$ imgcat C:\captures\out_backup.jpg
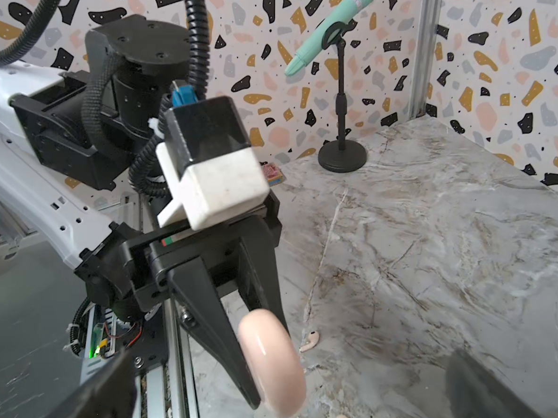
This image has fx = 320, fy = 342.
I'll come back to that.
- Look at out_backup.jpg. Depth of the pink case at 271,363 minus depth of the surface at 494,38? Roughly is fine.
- approx. -46 cm
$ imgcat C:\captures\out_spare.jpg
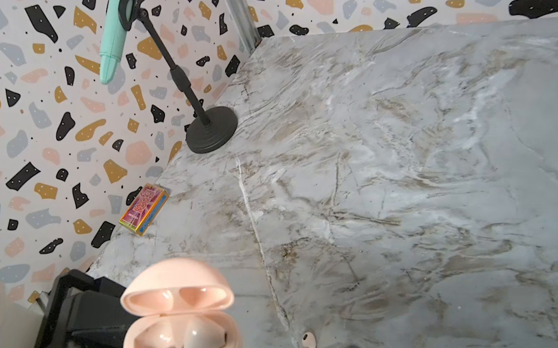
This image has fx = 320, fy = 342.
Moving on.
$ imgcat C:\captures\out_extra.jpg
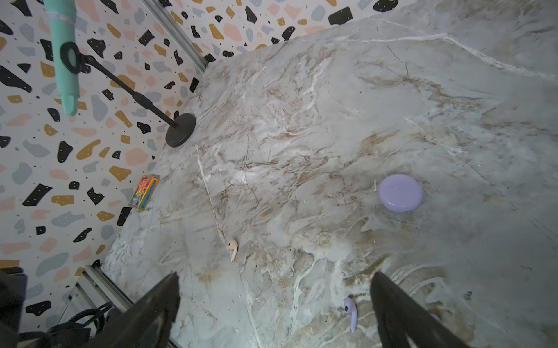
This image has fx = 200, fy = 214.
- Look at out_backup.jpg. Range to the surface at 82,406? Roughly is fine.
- approx. 8 cm
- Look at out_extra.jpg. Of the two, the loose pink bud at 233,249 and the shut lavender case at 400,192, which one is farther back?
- the loose pink bud
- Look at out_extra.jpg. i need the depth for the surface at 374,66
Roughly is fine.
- approx. 39 cm
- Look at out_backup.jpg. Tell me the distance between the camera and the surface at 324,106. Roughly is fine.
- approx. 80 cm
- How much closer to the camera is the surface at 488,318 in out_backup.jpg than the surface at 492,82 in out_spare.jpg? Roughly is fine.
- 8 cm
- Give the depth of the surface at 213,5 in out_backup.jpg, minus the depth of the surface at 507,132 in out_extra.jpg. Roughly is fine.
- 35 cm
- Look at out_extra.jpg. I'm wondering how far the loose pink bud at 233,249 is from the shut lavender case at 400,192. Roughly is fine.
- approx. 28 cm
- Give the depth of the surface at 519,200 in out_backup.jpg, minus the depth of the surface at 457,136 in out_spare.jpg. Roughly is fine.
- 10 cm
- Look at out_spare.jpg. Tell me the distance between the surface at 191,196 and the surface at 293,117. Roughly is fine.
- approx. 23 cm
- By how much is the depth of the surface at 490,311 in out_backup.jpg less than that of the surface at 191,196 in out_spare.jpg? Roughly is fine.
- 12 cm
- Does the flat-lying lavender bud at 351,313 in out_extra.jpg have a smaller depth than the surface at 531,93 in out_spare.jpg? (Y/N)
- Y
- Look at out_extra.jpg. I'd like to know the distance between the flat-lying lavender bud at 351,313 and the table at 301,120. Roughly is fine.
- approx. 32 cm
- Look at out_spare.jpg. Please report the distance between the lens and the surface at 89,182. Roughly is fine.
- approx. 58 cm
